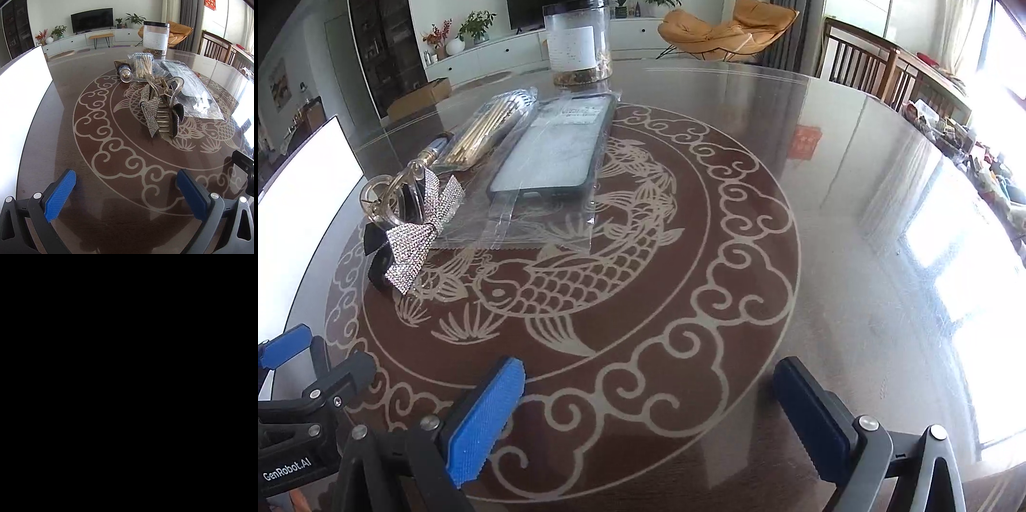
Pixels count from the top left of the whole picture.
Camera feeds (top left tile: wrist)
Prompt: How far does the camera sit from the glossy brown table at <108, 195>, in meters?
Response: Approximately 0.099 m.

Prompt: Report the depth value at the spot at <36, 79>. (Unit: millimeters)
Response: Close to 172 mm.

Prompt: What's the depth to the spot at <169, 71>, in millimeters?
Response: Maybe 230 mm.

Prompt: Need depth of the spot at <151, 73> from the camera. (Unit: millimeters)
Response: 218 mm from the camera.

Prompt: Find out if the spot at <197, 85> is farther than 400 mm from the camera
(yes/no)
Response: no

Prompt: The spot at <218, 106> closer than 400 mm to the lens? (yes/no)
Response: yes

